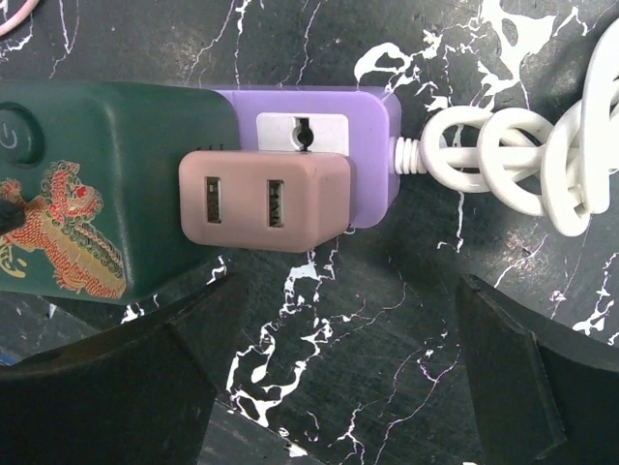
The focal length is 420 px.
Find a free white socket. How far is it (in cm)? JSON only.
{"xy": [278, 125], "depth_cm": 14.8}
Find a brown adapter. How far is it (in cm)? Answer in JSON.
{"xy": [263, 199], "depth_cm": 10.8}
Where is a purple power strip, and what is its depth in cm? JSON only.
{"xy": [368, 106], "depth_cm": 14.1}
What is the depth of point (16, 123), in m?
0.095
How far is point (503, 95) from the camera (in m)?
0.160
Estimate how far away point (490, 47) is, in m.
0.155
